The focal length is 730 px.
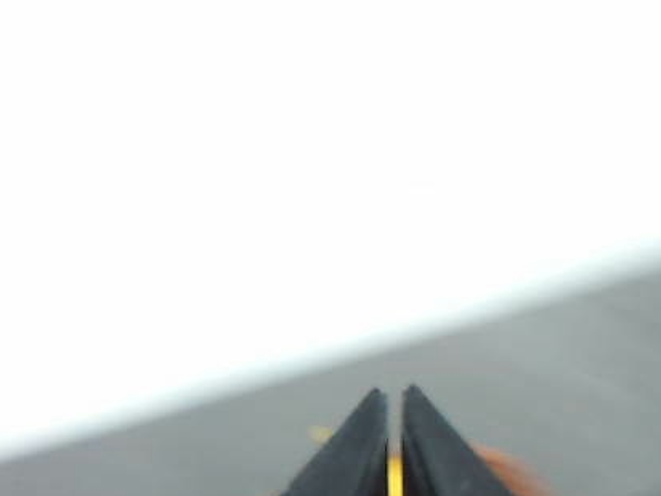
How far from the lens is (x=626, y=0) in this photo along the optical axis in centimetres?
79.2

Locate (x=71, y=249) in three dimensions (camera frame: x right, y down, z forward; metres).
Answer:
(-0.236, 0.001, 0.695)

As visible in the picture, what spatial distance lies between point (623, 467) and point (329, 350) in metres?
0.341

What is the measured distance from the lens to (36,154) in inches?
25.81

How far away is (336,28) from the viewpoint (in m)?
0.700

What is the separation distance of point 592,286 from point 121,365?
1.765 feet

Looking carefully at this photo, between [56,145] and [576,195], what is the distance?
0.579 m

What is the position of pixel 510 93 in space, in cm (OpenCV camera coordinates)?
(19.9, -17.1, 78.9)

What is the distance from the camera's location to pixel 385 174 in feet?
2.541

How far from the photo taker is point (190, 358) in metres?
0.775

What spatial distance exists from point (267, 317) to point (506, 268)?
0.980ft

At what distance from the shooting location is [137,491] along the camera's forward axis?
2.146ft

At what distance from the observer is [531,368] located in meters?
0.725

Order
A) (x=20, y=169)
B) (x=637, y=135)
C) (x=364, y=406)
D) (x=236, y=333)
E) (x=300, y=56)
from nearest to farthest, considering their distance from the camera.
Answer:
(x=364, y=406), (x=20, y=169), (x=300, y=56), (x=236, y=333), (x=637, y=135)

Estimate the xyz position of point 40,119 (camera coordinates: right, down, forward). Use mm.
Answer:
(-245, -110, 647)

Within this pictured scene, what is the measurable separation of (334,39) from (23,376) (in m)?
0.435

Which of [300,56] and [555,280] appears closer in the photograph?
[300,56]

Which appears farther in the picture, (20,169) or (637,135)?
(637,135)

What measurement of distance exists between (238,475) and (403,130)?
0.376 metres

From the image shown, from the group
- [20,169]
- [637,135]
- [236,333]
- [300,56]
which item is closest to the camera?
[20,169]

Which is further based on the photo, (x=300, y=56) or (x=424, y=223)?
(x=424, y=223)

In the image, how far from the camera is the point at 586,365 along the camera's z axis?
28.21 inches

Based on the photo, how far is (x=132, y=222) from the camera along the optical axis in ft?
2.309
